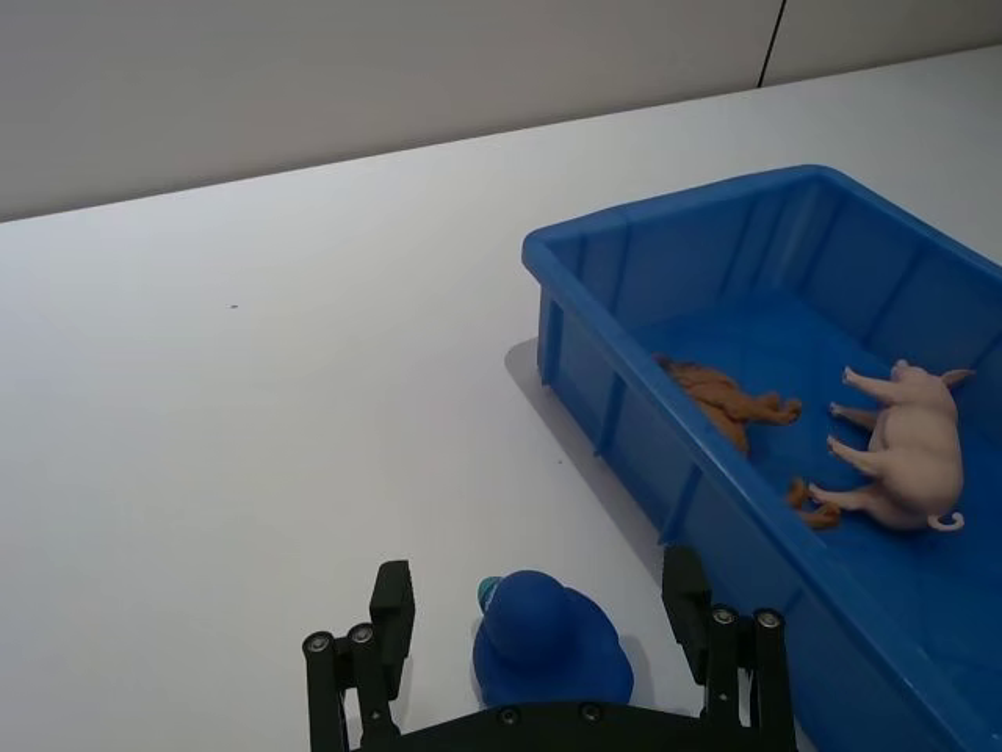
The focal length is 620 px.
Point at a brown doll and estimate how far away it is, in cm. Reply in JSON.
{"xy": [720, 400], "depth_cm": 23.5}
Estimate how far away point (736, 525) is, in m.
0.181
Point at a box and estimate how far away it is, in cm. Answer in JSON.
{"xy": [674, 212], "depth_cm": 27.1}
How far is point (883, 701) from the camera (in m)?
0.149
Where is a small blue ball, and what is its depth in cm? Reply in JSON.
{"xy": [548, 643], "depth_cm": 16.7}
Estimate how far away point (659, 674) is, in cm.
20.4
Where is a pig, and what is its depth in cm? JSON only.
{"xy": [908, 447], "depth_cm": 23.2}
